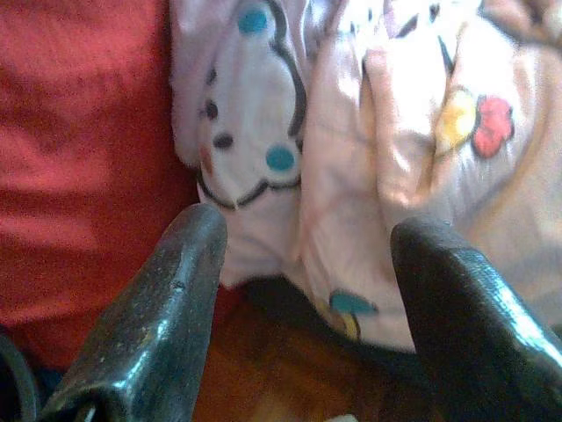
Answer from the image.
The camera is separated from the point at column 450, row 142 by 0.28 m.
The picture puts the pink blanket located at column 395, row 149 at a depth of 0.30 m.
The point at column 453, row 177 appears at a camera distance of 0.28 m.
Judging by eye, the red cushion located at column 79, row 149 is 0.30 m from the camera.
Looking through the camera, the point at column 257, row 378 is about 0.57 m away.
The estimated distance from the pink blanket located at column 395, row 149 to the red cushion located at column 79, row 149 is 0.27 m.
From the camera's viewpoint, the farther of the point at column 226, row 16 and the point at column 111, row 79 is the point at column 226, row 16.
